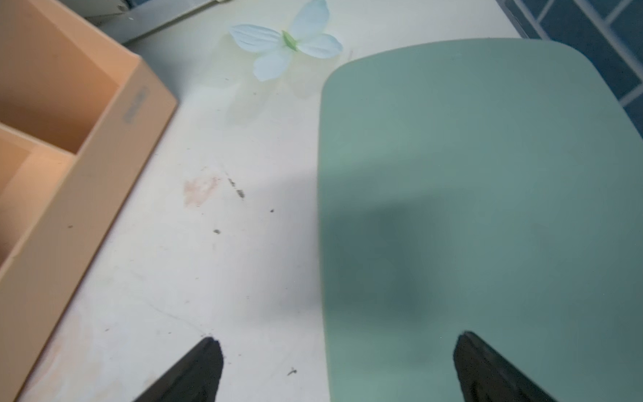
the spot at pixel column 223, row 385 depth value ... 15.9 centimetres
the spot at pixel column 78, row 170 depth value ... 17.6 centimetres
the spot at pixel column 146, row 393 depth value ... 6.8 centimetres
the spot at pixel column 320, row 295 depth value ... 17.2 centimetres
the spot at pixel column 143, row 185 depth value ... 21.8 centimetres
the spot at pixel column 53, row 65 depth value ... 20.0 centimetres
